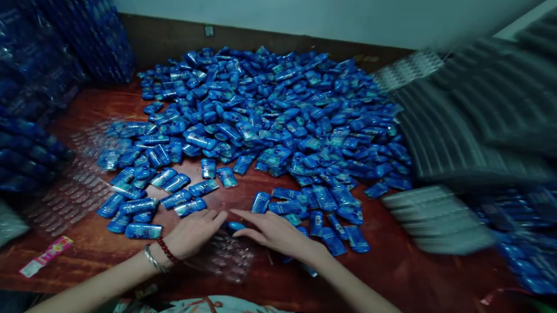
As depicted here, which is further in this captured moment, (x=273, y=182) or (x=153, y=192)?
(x=273, y=182)

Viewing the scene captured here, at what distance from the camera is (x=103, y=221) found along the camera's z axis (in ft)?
0.94

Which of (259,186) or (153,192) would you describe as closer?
(153,192)

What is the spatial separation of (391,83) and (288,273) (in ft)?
2.75

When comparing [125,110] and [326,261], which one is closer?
[326,261]

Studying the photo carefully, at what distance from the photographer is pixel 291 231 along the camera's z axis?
30.1 cm

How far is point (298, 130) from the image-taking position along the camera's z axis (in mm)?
527

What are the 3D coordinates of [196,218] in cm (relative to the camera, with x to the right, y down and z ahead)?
(-13.4, 14.0, 27.8)

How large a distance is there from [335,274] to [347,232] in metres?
0.20

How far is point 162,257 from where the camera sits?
0.21 meters

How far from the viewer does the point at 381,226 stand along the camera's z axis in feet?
1.74

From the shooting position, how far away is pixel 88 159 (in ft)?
1.08

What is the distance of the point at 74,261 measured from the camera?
0.23m

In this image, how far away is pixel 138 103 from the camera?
50.7 centimetres

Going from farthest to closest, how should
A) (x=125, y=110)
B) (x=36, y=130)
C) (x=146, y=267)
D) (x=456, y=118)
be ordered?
1. (x=456, y=118)
2. (x=125, y=110)
3. (x=36, y=130)
4. (x=146, y=267)

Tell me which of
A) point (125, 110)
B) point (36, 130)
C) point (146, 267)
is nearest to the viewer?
point (146, 267)

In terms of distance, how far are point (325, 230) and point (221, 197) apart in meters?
0.25

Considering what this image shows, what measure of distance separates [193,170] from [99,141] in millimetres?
258

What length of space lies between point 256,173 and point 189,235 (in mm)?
280

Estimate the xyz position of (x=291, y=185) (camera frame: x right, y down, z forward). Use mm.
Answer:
(28, 100, 499)

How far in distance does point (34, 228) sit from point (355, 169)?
76.9 centimetres

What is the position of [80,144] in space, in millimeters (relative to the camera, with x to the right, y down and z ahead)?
(-510, -49, 359)

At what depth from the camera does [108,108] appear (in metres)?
0.46
